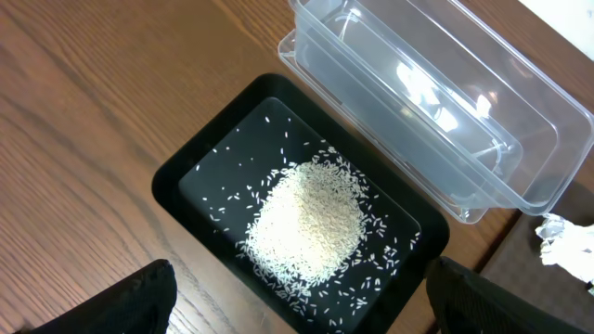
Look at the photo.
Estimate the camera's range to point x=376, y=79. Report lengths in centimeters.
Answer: 28.0
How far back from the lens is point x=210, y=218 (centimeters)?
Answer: 32.6
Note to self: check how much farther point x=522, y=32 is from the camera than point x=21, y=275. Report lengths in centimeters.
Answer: 15.2
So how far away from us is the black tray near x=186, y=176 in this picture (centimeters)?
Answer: 33.3
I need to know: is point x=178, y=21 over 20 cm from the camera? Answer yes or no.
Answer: yes
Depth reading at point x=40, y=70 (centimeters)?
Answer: 34.3
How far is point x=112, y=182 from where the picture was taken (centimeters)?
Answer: 32.5
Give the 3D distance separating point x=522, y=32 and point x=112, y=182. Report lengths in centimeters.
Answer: 59.2
